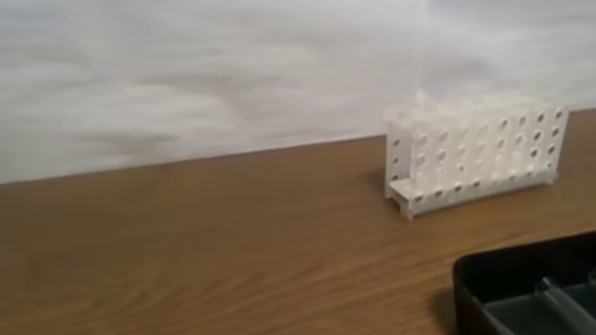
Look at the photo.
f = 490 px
Quick one: depth of the tray seen at x=489, y=275? Round it. Spell it out.
thirty-five centimetres

Quick one: depth of the rack seen at x=477, y=154? Round it. Spell it out.
forty-eight centimetres

Quick one: depth of pixel x=279, y=163? Round it. Spell it out.
sixty-one centimetres

Quick one: depth of the pale wall seen at x=127, y=39? Round it. Spell it out.
fifty-six centimetres

